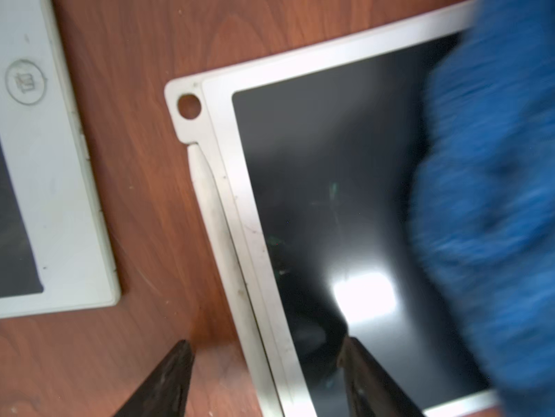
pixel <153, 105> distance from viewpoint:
86 millimetres
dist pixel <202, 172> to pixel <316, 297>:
65 millimetres
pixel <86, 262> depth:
87 millimetres
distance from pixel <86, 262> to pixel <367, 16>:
135 millimetres
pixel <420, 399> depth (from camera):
104 millimetres
